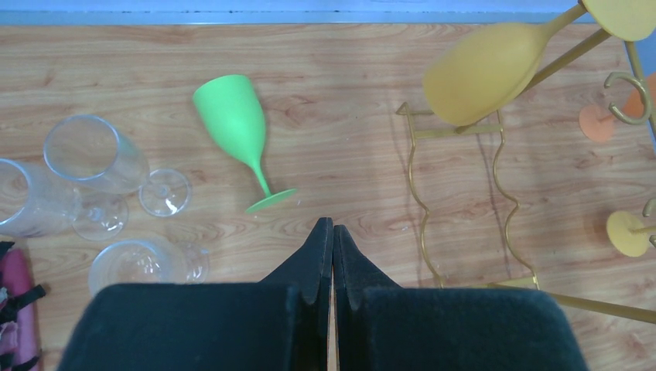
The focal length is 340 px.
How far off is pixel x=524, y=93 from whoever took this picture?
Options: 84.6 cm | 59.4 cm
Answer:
59.4 cm
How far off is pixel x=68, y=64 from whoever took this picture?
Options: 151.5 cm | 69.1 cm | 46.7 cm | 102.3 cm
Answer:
46.7 cm
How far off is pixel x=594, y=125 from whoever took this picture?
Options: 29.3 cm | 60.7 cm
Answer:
60.7 cm
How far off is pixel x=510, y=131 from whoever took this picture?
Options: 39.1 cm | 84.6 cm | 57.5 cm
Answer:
57.5 cm
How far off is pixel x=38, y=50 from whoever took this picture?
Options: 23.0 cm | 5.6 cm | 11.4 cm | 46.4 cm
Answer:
46.4 cm
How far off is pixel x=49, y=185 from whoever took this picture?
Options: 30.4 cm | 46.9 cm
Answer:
30.4 cm
